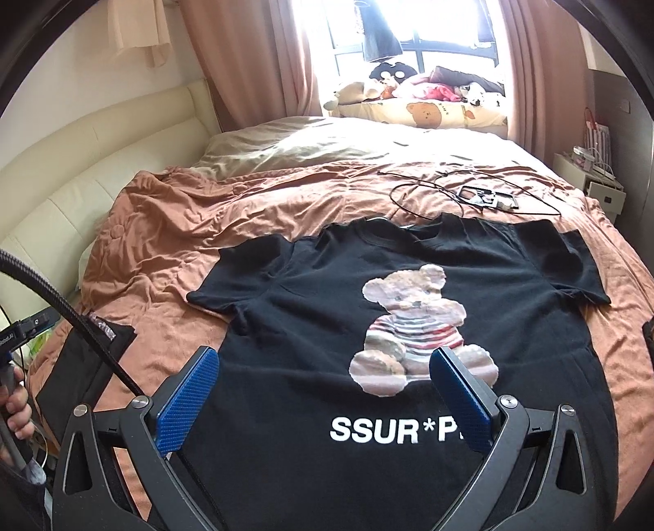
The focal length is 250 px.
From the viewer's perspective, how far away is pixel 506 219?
479 mm

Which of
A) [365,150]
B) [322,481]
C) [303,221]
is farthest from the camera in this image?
[365,150]

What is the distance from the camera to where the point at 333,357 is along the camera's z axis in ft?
1.07

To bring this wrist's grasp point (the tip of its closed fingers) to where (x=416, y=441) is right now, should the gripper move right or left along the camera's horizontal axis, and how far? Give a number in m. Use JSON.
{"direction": "right", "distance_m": 0.096}

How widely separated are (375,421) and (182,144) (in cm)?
160.6

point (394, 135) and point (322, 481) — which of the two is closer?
point (322, 481)

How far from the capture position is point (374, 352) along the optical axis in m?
0.32

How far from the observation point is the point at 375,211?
58.4 cm

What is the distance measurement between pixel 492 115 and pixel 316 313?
1598 mm

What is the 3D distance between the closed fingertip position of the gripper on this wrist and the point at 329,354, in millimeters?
210

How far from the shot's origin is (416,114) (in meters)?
1.23

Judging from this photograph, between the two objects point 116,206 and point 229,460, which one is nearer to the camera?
point 229,460

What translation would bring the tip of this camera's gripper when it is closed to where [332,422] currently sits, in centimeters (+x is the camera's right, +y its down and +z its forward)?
(0.8, 12.4, 12.9)

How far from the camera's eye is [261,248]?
0.55 meters

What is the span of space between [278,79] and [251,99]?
21.0 centimetres

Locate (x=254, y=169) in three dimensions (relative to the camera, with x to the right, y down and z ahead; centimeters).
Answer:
(-27.6, -42.4, 92.3)

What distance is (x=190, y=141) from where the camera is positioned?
1.26 meters

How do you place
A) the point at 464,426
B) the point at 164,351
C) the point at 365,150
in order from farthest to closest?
the point at 365,150 > the point at 164,351 > the point at 464,426

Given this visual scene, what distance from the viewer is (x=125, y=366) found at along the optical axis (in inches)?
14.24

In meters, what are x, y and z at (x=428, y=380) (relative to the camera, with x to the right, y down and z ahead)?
(0.122, 0.121, 0.272)

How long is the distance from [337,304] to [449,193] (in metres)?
0.46

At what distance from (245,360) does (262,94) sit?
1534 mm

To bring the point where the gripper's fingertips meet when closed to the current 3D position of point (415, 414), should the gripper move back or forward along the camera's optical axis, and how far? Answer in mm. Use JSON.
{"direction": "forward", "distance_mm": 116}

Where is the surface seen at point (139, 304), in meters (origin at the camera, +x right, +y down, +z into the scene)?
(-0.449, 0.063, 0.510)

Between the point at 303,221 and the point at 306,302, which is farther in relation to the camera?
the point at 303,221

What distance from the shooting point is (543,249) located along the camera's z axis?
1.249 ft

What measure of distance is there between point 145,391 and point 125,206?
668 millimetres
